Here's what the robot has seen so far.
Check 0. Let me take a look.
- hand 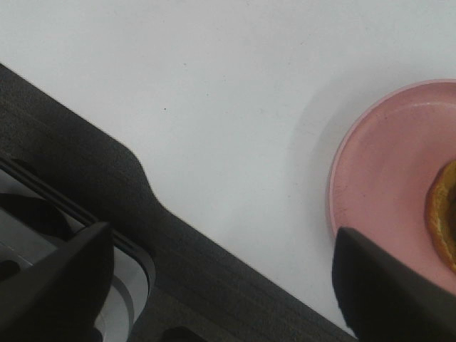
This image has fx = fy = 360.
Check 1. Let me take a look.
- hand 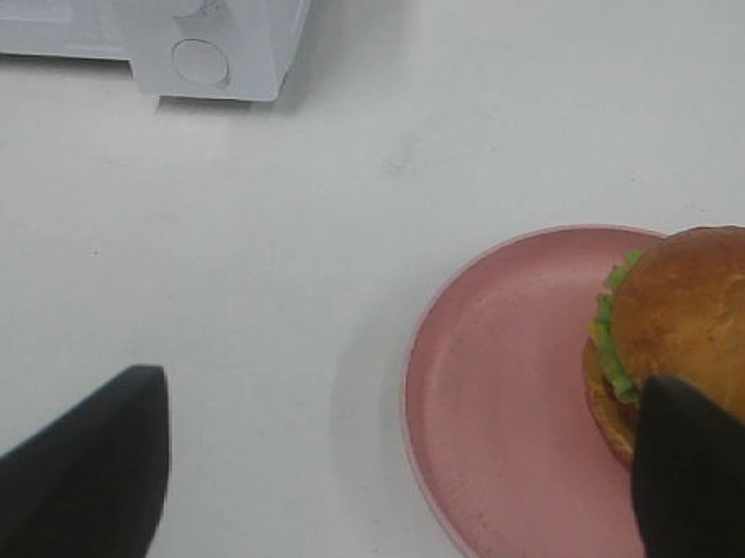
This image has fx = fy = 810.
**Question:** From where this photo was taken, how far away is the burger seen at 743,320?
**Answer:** about 28.6 centimetres

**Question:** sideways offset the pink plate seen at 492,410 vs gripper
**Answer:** 4.3 centimetres to the right

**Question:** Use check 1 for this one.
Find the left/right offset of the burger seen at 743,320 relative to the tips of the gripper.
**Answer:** 12.0 centimetres to the right

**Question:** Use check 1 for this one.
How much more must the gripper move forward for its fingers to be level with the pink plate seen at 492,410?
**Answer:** about 22.2 centimetres

